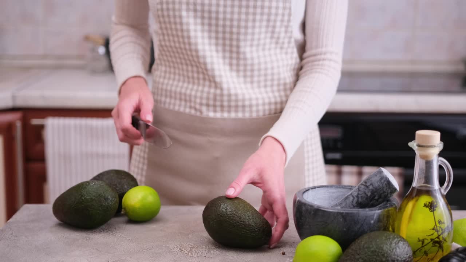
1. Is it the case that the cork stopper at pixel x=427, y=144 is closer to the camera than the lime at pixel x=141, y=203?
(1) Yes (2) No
(1) Yes
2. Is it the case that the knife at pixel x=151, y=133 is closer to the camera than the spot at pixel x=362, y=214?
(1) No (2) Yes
(1) No
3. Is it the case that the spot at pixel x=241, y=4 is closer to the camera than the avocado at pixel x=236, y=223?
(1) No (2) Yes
(1) No
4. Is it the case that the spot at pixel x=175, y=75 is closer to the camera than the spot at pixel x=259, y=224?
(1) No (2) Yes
(1) No
